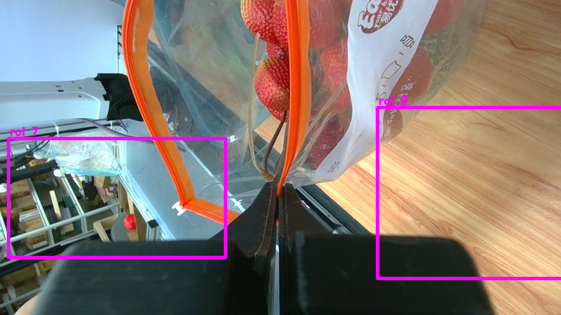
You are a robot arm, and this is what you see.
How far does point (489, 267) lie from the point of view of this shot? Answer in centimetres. 28.3 centimeters
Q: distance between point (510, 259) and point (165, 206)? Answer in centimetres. 79.5 centimeters
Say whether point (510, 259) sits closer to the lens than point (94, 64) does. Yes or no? yes
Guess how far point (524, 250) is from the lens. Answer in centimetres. 25.9 centimeters
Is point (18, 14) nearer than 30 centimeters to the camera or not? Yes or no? no
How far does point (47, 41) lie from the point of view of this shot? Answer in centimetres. 66.9 centimeters
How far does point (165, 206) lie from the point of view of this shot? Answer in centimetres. 83.6 centimeters
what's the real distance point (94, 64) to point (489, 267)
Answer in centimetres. 94.9 centimeters
